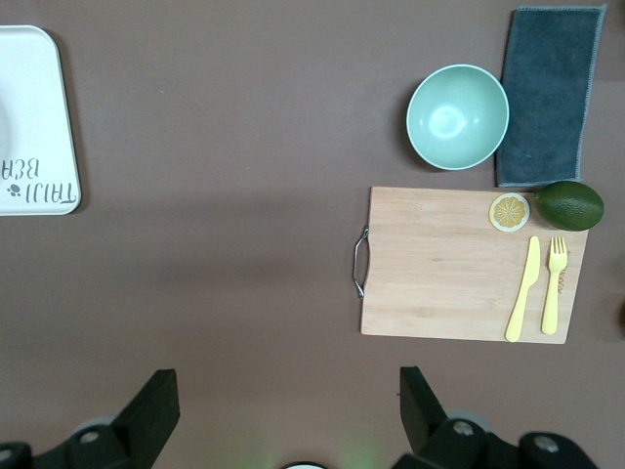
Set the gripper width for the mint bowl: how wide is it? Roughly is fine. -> Approximately 132 millimetres.
